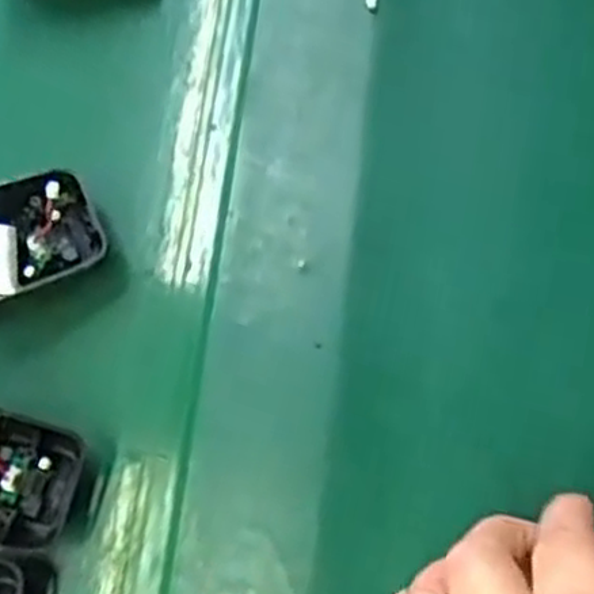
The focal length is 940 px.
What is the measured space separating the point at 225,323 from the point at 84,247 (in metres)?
0.062

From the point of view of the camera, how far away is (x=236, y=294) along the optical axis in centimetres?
36.5

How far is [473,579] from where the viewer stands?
0.862 ft

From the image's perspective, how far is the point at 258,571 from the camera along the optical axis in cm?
33.7

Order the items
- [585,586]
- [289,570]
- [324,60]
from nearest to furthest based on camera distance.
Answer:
[585,586], [289,570], [324,60]

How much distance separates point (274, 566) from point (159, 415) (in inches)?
2.75

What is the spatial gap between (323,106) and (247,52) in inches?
1.71

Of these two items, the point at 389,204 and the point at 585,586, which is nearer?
the point at 585,586

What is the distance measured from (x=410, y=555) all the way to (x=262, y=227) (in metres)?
0.135

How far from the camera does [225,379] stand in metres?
0.357

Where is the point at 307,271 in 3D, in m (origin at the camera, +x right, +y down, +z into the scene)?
(0.004, -0.010, 0.361)

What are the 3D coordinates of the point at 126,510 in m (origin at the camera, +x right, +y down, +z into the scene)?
(-0.061, 0.077, 0.357)

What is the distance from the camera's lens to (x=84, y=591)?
35.6 cm

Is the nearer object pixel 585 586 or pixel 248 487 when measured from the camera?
pixel 585 586

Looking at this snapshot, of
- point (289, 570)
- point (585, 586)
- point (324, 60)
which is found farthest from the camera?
point (324, 60)

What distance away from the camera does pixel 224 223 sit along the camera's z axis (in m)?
0.375

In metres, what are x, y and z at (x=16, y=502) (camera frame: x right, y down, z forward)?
(-0.098, 0.072, 0.350)

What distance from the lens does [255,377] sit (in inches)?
13.97

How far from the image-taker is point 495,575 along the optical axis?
0.858ft

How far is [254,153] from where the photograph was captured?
14.82 inches

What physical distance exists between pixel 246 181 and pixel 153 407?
94 millimetres

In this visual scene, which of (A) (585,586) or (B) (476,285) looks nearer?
(A) (585,586)

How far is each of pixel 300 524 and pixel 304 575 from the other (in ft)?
0.056
